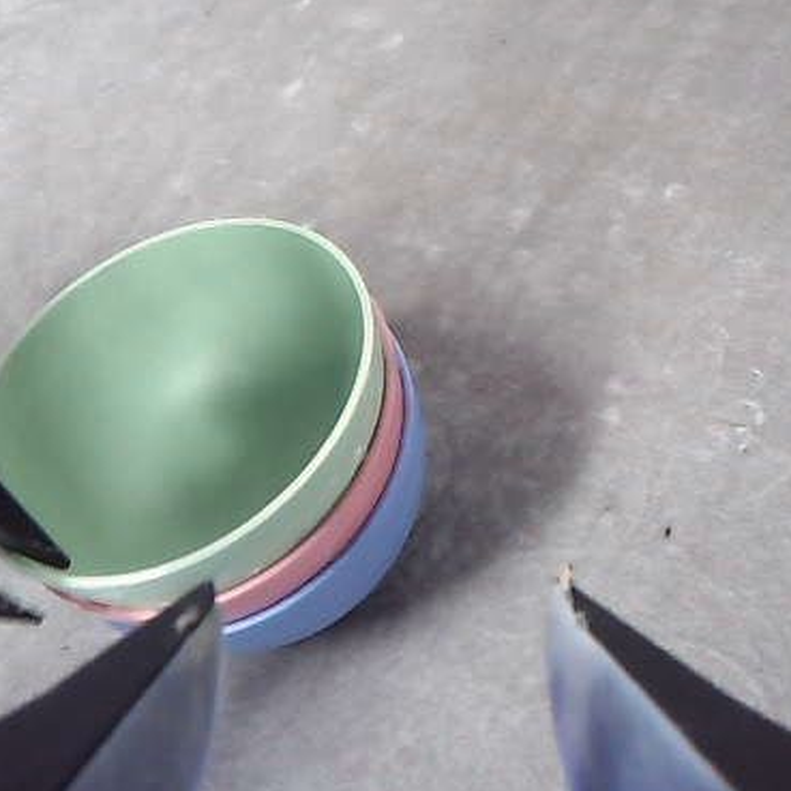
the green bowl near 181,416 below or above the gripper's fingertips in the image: above
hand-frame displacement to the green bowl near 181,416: left 0.08 metres, down 0.07 metres, forward 0.26 metres
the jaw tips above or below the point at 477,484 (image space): below
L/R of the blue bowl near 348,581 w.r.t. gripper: left
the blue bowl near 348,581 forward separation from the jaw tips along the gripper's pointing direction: 0.17 metres
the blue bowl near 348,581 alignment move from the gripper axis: left 0.01 metres, down 0.10 metres
